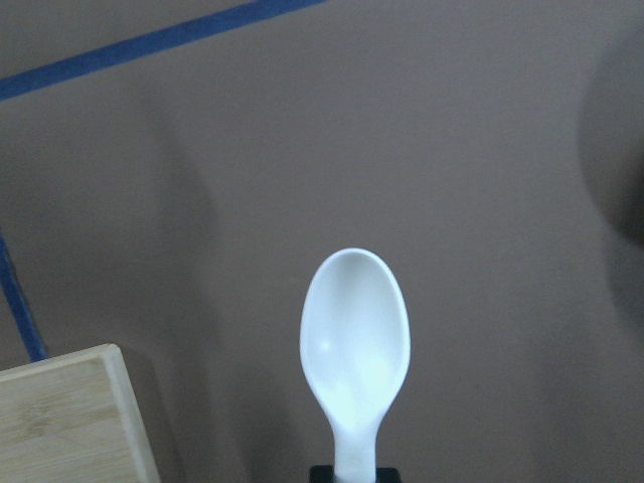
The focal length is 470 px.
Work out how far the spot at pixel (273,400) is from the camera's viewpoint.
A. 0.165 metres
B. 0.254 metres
B. 0.254 metres
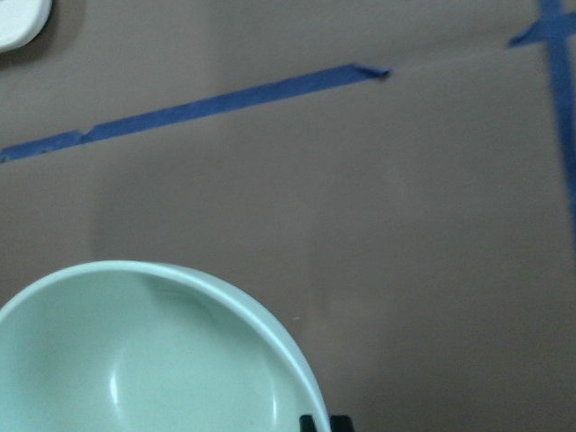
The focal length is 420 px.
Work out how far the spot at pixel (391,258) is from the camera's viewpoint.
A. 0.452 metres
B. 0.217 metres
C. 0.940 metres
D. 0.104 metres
B. 0.217 metres
